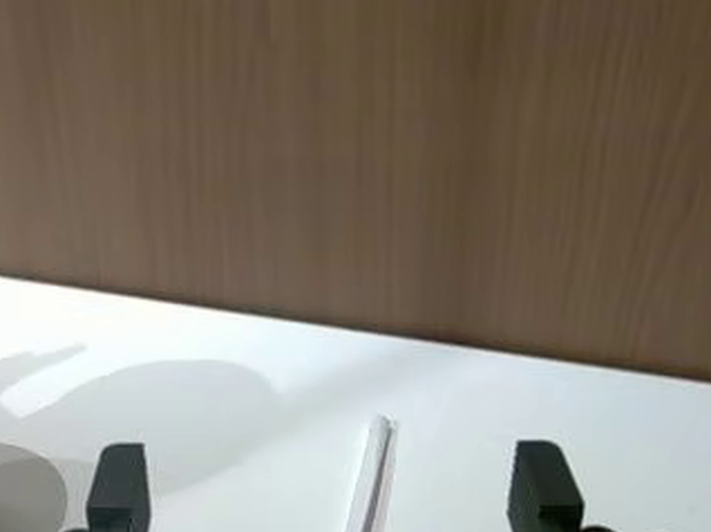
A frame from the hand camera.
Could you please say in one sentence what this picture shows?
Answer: It shows a close view from a gripper of a slim white object on a white surface, with a brown wood-grain panel behind it.
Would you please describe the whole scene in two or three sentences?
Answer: A brown wood-grain panel fills the upper part of the view, and a bright white surface with soft grey shadows lies below it. Two dark gripper fingers reach in from the bottom edge, with a slim, pale, stick-like object lying between them.
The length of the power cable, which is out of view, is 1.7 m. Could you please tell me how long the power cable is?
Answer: The power cable is 1.7 m long.
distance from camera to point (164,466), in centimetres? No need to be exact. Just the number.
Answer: 36
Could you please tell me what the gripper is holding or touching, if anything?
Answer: Nothing that can be seen.
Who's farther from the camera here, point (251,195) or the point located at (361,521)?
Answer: point (251,195)
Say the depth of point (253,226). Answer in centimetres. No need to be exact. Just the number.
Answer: 45
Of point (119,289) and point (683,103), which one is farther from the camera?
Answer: point (119,289)
